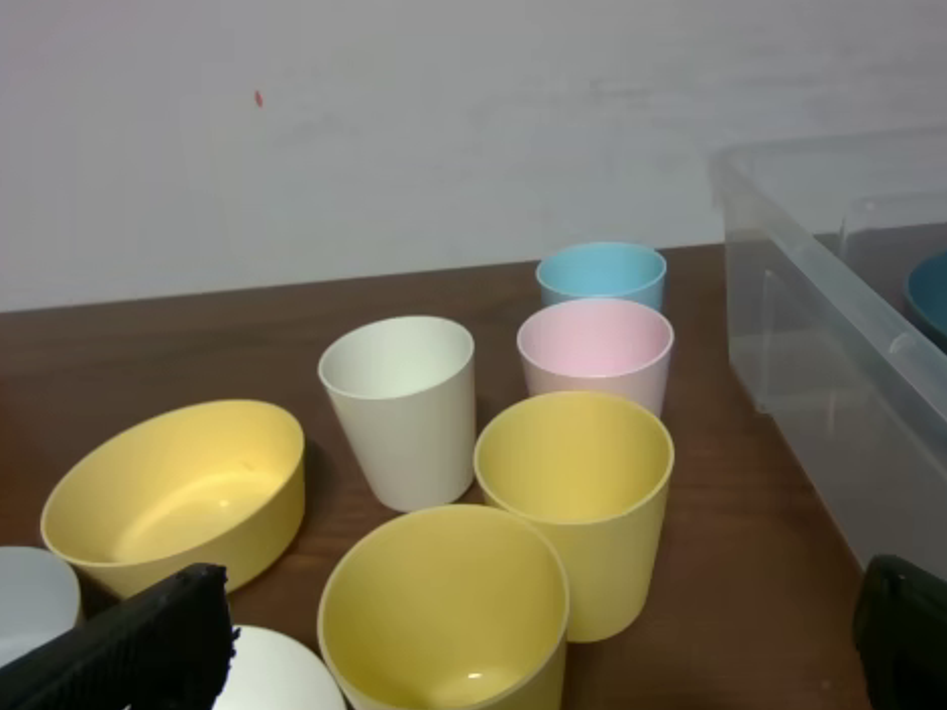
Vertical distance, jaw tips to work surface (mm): 167
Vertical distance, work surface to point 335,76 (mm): 176
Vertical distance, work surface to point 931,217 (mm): 81
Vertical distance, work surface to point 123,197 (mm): 98
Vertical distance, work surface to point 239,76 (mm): 184
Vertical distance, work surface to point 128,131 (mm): 151
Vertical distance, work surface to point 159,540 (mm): 0
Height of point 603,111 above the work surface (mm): 126
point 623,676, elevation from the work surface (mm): 0
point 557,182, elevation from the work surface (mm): 71
